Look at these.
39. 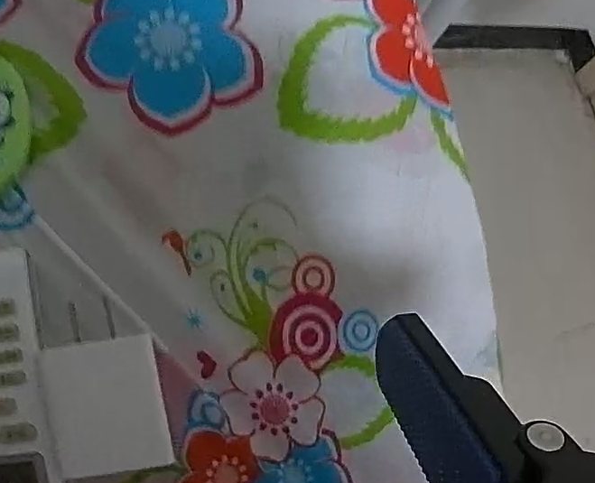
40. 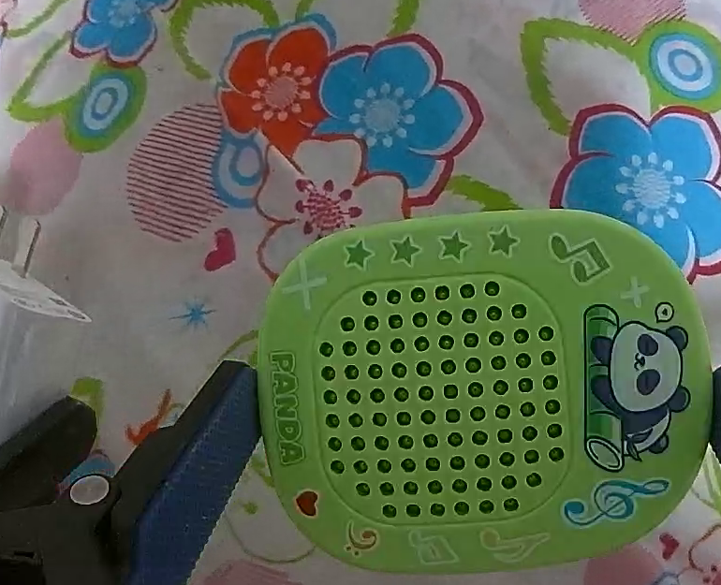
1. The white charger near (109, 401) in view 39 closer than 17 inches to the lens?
Yes
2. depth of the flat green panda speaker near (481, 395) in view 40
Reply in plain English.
Around 4 inches.
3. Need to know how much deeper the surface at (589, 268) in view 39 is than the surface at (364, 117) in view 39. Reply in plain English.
The surface at (589, 268) in view 39 is 34 inches farther back.
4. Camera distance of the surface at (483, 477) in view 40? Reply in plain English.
Around 4 inches.
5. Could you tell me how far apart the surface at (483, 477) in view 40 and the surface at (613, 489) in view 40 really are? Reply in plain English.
Somewhere around 1 inch.
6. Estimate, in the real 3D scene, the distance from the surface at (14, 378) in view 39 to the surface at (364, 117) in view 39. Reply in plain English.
About 7 inches.
